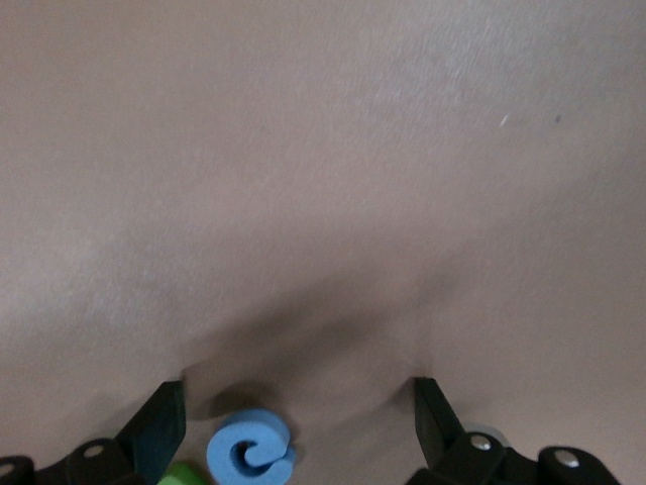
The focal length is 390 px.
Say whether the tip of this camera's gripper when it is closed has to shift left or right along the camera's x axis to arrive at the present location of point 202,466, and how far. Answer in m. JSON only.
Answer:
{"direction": "left", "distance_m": 0.038}

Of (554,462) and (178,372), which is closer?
(554,462)

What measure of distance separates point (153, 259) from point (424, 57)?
119 millimetres

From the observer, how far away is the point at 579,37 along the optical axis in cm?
12.7

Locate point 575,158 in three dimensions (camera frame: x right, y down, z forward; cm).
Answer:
(8.6, -2.9, 13.2)

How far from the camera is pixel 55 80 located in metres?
0.14

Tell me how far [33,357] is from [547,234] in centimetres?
19.8

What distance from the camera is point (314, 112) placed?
0.13 m

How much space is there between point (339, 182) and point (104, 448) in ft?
0.34

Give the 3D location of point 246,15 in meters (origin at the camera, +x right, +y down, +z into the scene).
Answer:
(-0.026, -0.077, 0.130)

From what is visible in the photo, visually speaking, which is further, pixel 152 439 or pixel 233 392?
pixel 233 392

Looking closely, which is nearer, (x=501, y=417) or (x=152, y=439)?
(x=152, y=439)

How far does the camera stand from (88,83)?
0.444 feet

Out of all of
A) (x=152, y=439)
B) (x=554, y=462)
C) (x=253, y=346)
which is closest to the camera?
(x=554, y=462)

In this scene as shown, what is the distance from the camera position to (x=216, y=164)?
0.14 meters

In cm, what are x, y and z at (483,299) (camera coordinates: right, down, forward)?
(5.7, 2.0, 14.0)

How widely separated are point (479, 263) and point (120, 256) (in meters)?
0.13

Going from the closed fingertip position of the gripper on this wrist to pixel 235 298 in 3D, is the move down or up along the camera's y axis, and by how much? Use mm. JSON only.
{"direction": "up", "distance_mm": 40}

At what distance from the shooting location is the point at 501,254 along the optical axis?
0.14 m

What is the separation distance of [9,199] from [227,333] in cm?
9.4

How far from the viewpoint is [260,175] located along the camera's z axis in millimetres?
137

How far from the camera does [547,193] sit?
13.4cm

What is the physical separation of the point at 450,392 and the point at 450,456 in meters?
0.05

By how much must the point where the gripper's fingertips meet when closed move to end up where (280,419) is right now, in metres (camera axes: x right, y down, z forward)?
(-0.007, 0.008, -0.014)

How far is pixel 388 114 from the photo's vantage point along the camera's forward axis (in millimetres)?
133

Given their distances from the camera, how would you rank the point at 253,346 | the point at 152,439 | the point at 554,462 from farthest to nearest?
the point at 253,346 > the point at 152,439 > the point at 554,462

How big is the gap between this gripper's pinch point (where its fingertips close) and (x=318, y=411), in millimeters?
17
